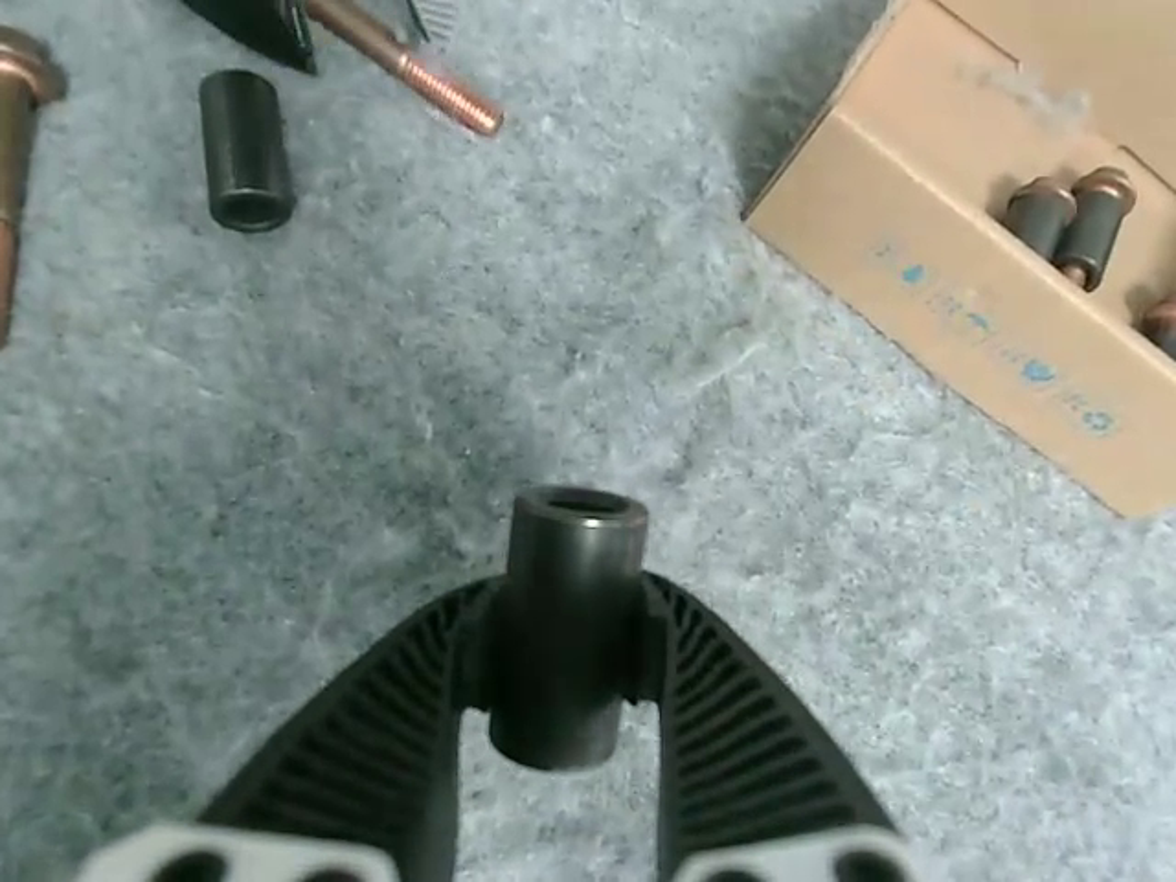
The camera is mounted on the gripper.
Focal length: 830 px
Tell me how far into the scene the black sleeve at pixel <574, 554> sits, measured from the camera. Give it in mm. 111
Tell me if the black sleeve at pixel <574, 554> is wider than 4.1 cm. no
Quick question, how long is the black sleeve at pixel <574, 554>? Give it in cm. 4.0
